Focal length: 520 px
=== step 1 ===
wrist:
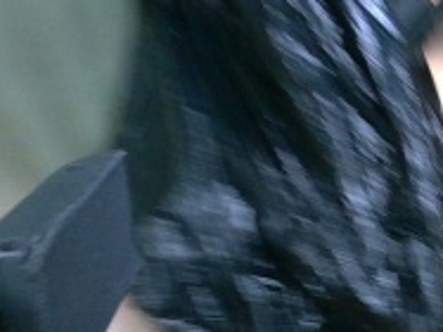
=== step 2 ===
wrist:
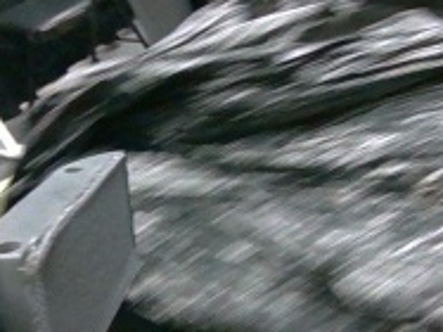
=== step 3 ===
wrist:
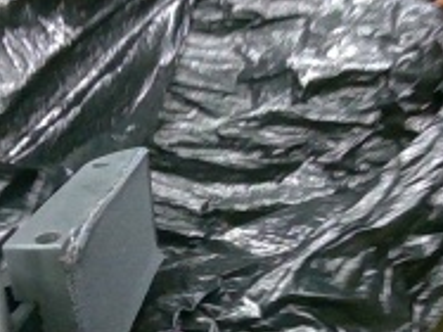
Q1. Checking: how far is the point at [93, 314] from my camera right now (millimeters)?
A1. 83 millimetres.

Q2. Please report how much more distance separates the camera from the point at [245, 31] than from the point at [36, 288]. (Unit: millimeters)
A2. 86 millimetres.

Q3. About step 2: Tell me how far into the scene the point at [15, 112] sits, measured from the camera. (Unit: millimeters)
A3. 2303 millimetres.

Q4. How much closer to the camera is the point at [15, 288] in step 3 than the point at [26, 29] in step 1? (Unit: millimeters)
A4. 71 millimetres.

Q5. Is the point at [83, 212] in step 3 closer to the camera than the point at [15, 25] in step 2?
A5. Yes.

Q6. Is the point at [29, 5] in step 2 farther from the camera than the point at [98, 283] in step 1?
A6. Yes.

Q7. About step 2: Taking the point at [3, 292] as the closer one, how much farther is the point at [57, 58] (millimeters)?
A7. 2293 millimetres.

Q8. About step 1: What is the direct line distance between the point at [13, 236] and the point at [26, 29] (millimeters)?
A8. 91 millimetres.

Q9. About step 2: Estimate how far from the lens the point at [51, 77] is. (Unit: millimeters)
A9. 2370 millimetres.

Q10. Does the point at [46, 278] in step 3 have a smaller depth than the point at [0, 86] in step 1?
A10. Yes.

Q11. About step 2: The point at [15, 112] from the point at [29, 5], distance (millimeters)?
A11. 463 millimetres.

